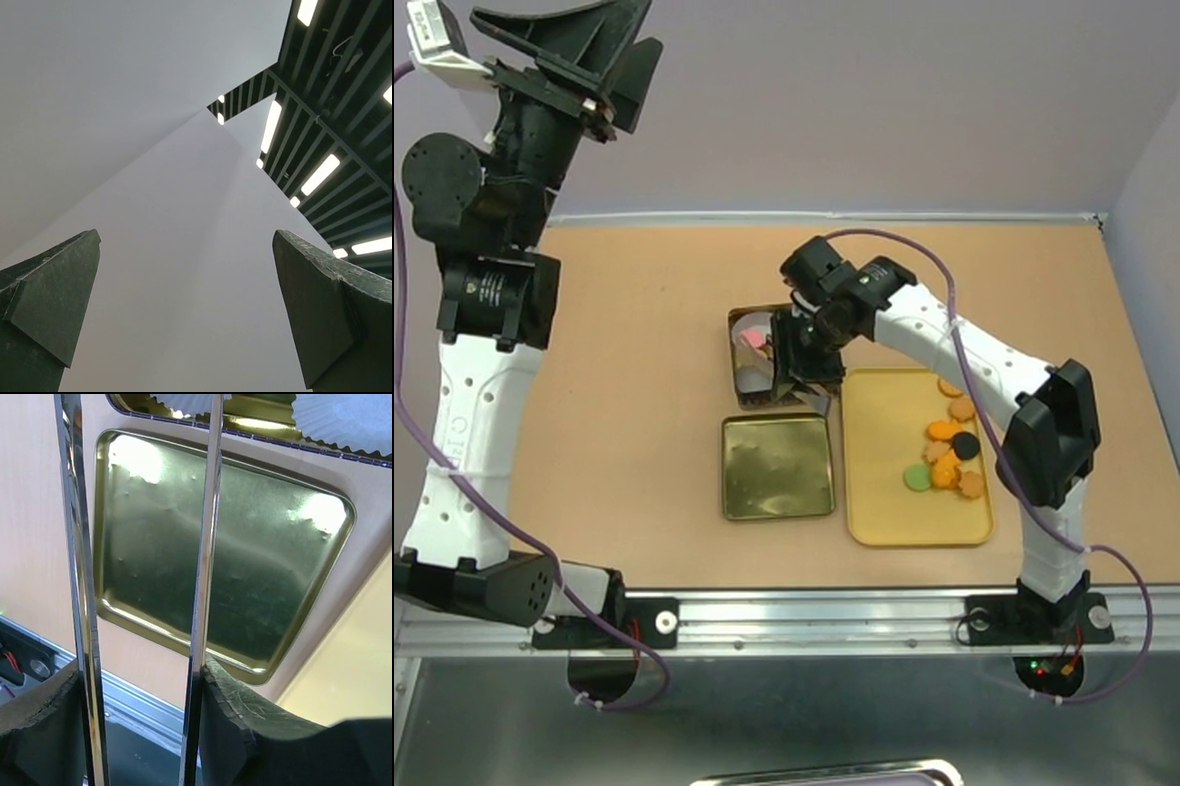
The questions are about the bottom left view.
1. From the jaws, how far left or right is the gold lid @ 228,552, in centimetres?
For the gold lid @ 228,552: 5.8 cm to the right.
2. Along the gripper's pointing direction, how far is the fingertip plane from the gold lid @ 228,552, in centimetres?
I'd say 12.0 cm.
